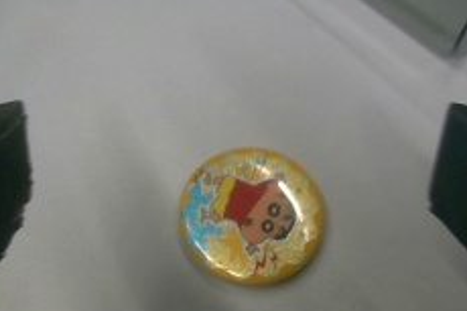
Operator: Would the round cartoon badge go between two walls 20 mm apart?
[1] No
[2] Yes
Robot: 1
